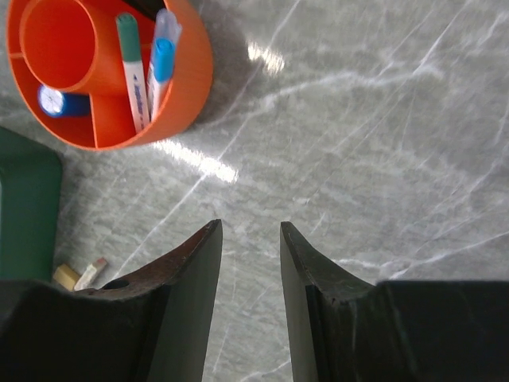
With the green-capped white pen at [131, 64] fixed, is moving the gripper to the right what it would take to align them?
No.

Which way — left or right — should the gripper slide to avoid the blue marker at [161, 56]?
Right.

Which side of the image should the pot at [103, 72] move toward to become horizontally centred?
Right.

